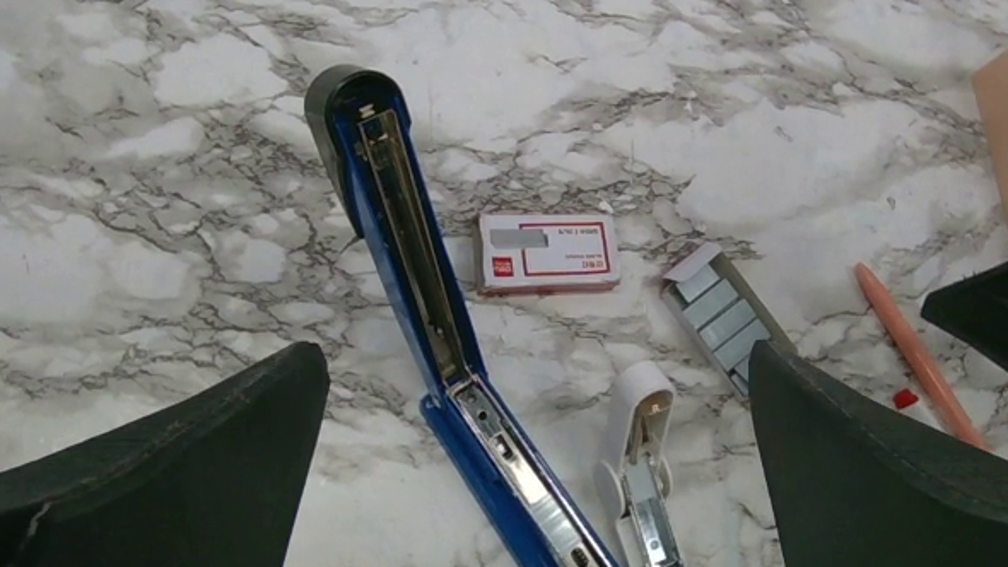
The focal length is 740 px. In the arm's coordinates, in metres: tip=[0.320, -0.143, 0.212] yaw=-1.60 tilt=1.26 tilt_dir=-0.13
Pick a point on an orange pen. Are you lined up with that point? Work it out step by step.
Orange pen: at (902, 333)
Going straight down, the gripper lands at: (422, 465)
Error right in the picture ≈ 0.257 m
Error up in the picture ≈ 0.076 m
Picture right, in the arm's axes = (cos(yaw), sin(yaw)) = (cos(-1.60), sin(-1.60)) = (-0.029, -1.000)
Picture up, in the arm's axes = (-sin(yaw), cos(yaw)) = (1.000, -0.029)
Move = error right · picture right + error up · picture up = 0.257 · (-0.029, -1.000) + 0.076 · (1.000, -0.029) = (0.069, -0.259) m
New position = tip + move = (0.320, -0.143) + (0.069, -0.259) = (0.389, -0.402) m
Distance to move = √(0.069² + (-0.259)²) = 0.268 m
Lined up (within 0.02 m)? 0.268 ≥ 0.02, so no
